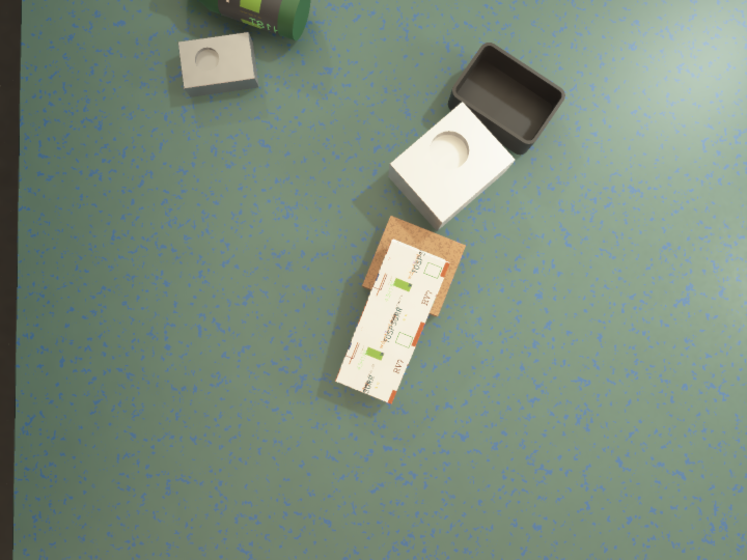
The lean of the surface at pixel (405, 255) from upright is 78°.
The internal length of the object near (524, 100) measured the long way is 8.4 cm.
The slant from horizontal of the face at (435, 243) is 0°.
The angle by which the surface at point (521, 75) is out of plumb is 0°.
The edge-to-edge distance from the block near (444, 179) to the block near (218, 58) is 15.2 cm.
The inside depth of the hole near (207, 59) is 0.4 cm.
